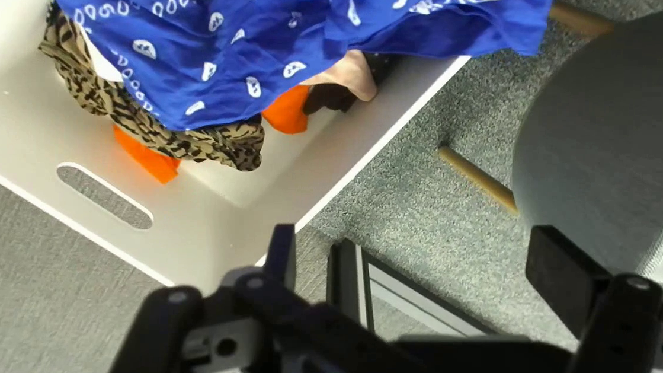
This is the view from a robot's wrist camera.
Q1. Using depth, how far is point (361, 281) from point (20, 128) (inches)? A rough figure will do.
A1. Point (20, 128) lies at a distance from point (361, 281) of about 39 inches.

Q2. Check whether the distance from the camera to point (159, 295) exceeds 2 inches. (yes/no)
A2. yes

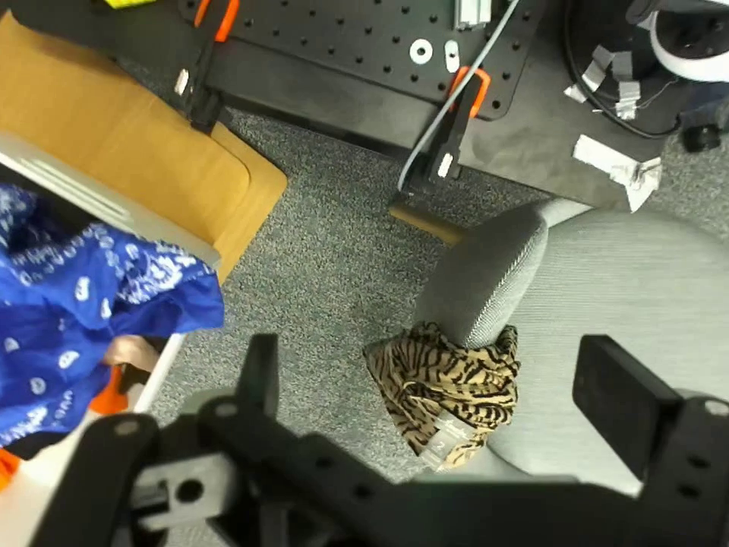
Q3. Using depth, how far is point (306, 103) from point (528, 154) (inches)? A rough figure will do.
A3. Point (528, 154) lies at a distance from point (306, 103) of about 8 inches.

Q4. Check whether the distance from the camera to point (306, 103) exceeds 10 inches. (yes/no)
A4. yes

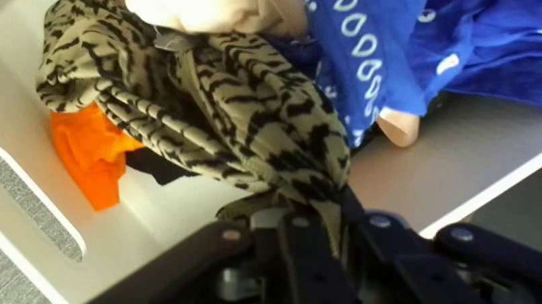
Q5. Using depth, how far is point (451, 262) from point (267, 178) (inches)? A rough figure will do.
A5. Point (267, 178) lies at a distance from point (451, 262) of about 2 inches.

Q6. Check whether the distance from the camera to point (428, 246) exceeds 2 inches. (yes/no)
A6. yes

